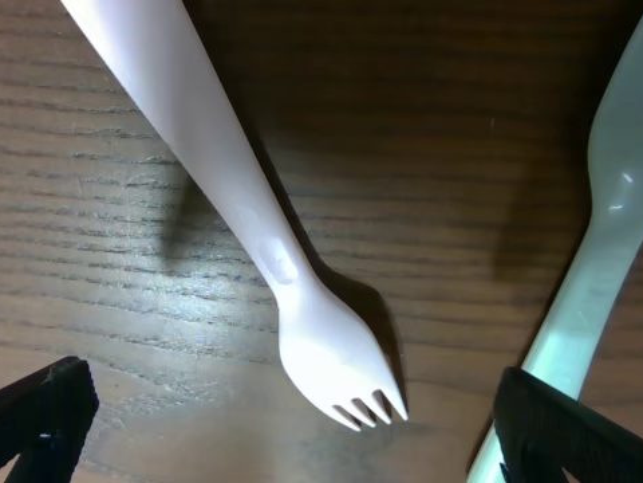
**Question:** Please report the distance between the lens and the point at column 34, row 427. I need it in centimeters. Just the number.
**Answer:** 7.3

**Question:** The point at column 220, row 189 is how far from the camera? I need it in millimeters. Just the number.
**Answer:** 102

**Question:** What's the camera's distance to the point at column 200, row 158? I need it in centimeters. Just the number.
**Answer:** 9.9

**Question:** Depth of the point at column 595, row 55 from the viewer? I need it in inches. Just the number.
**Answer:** 3.6

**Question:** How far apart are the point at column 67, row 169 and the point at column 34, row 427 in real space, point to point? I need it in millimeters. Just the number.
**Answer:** 61

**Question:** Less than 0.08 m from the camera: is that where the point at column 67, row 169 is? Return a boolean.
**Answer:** false

